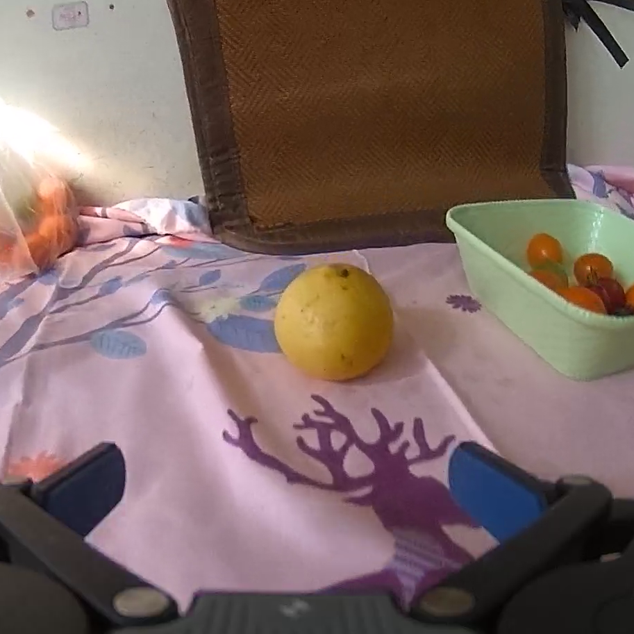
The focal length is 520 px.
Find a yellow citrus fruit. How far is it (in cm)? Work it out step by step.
Position in the image: (335, 321)
Opposite edges: (273, 322), (394, 322)
Apparent size = 394 - 273 = 121 px
Real size ≈ 6.3 cm
Distance = focal length · real size / apparent size = 520 · 6.3 / 121 = 27.1 cm
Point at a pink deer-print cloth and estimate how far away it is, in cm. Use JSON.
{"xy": [213, 441], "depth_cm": 23.8}
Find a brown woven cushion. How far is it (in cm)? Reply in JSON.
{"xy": [373, 73], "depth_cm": 43.2}
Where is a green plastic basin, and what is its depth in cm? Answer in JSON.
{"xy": [588, 347], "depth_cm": 25.0}
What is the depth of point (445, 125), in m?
0.47
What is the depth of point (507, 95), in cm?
45.3
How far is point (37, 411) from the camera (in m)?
0.25
